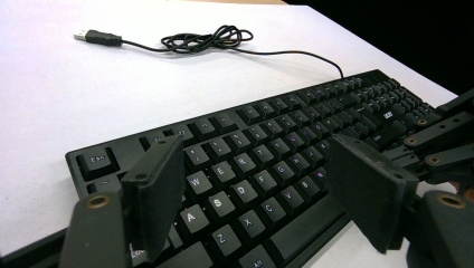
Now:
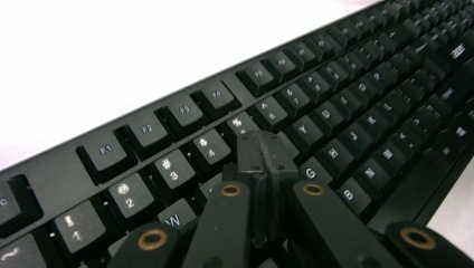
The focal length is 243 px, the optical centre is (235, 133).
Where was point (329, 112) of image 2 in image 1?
[294, 138]
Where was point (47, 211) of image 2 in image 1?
[122, 168]
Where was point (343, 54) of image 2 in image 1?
[306, 107]
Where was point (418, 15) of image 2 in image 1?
[360, 90]
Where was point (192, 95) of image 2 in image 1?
[209, 119]
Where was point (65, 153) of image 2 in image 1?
[133, 139]
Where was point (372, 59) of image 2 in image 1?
[326, 112]
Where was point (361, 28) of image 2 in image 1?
[319, 94]
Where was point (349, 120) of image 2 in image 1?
[308, 144]
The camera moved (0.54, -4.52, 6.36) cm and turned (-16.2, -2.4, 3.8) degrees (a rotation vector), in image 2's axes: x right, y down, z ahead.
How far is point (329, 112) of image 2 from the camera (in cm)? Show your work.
Same point in image 1: (294, 138)
Lens distortion: small
Without the rotation = (294, 138) rotated by (16.2, 2.4, -3.8) degrees = (305, 63)
Shift in y = 63 - 112 = -49 px
Pixels from centre = 63 - 133 = -70 px
Depth = (focal length * move down - pixels from centre * move ahead) / shift = (243 * (-4.52) - (-70) * 6.36) / (-49) = (-1098.36 - (-445.2)) / (-49) = -653.16 / (-49) = 13.3 cm
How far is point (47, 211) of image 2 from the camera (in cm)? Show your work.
Same point in image 1: (122, 168)
Lens distortion: small
Without the rotation = (122, 168) rotated by (16.2, 2.4, -3.8) degrees = (135, 106)
Shift in y = 106 - 211 = -105 px
Pixels from centre = 106 - 133 = -27 px
Depth = (focal length * move down - pixels from centre * move ahead) / shift = (243 * (-4.52) - (-27) * 6.36) / (-105) = (-1098.36 - (-171.72)) / (-105) = -926.64 / (-105) = 8.8 cm
